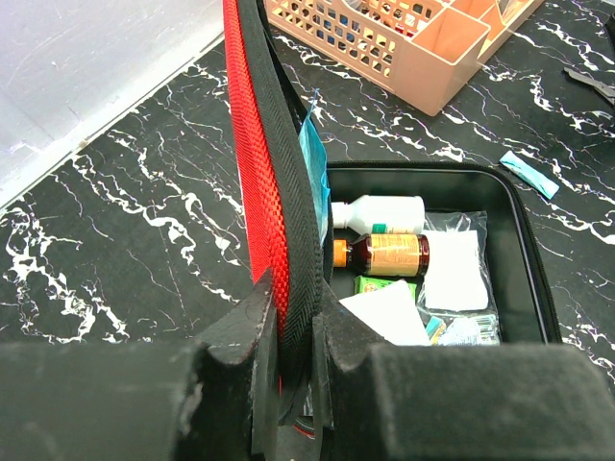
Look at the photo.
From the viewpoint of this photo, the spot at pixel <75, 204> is 18.9 in away.
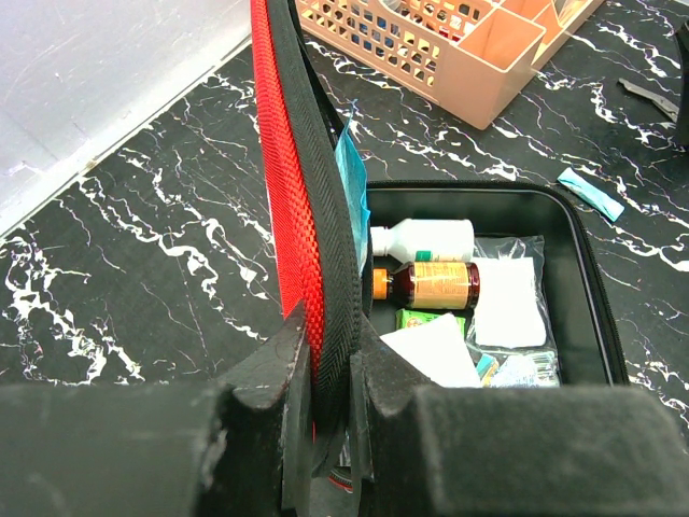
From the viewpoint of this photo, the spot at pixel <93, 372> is 16.3 in away.
